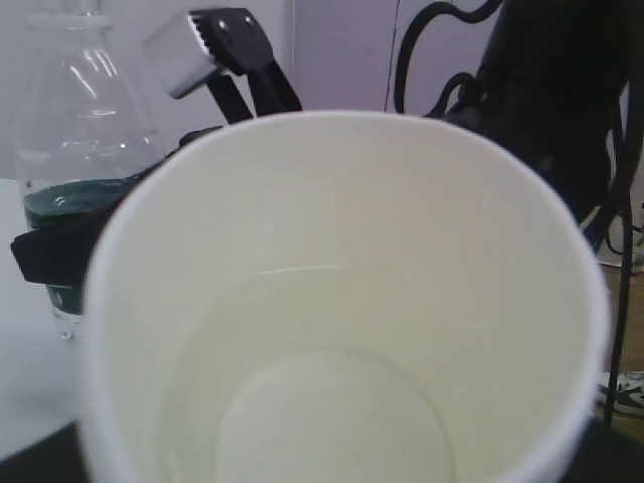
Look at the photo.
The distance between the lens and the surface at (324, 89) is 2.00 metres.
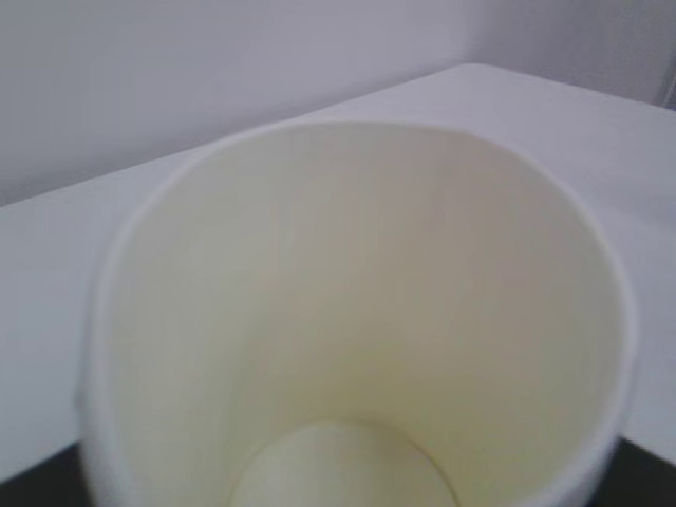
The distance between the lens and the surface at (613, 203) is 0.39 metres.
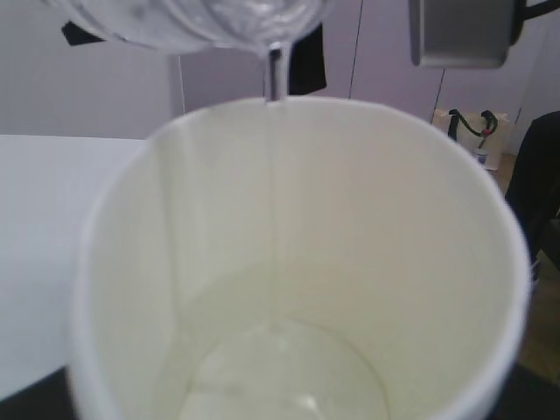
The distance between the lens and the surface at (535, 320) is 1.31 metres.
